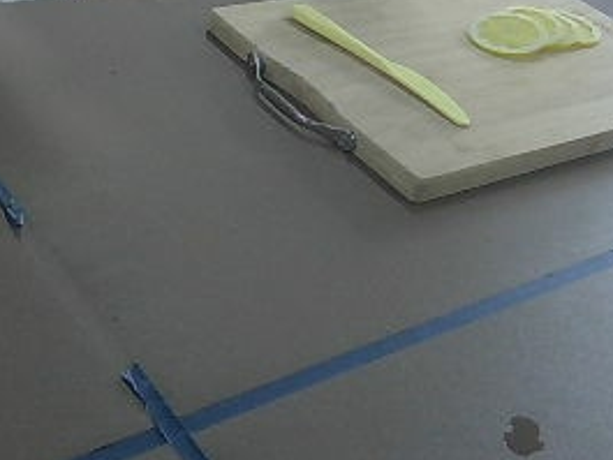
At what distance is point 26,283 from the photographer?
516 mm

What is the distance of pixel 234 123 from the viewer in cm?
66.9

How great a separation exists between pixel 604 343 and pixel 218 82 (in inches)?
11.98

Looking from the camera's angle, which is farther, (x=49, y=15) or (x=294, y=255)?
(x=49, y=15)

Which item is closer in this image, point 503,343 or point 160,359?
point 160,359

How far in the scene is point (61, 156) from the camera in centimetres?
60.8

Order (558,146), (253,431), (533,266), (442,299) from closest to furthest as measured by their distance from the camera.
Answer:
(253,431) → (442,299) → (533,266) → (558,146)

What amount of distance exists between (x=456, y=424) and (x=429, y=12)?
41.8 cm

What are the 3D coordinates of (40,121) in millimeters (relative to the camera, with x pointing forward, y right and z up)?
(634, -158, 65)

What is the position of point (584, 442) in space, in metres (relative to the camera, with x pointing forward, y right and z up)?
(0.493, 0.124, -0.095)

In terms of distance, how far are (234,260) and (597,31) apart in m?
0.430

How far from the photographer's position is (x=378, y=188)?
0.635m

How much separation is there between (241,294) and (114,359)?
3.07 inches

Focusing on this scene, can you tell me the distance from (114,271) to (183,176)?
0.318ft

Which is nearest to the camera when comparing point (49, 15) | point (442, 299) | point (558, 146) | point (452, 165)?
point (442, 299)

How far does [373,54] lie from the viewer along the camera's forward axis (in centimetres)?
72.9

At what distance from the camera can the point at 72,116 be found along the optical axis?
25.39 inches

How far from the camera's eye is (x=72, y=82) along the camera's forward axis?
0.678m

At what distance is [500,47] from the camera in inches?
30.73

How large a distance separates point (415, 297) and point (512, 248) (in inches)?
3.26

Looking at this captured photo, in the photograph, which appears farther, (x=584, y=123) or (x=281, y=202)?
(x=584, y=123)

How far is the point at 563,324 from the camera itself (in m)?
0.560

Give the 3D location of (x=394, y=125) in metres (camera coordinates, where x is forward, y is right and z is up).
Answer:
(0.666, 0.055, 0.065)
